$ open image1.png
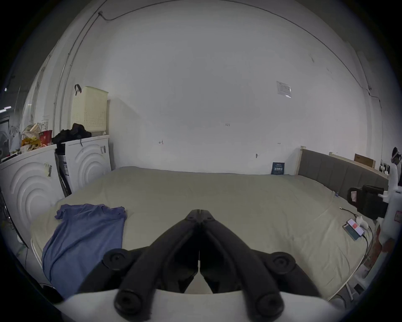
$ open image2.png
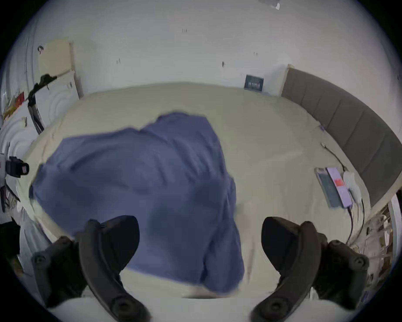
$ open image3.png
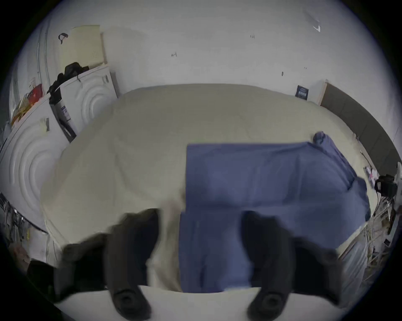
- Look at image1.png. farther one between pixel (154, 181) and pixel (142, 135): pixel (142, 135)
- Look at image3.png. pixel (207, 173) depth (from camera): 24 cm
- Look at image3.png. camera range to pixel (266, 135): 33 cm
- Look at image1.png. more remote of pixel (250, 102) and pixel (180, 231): pixel (250, 102)
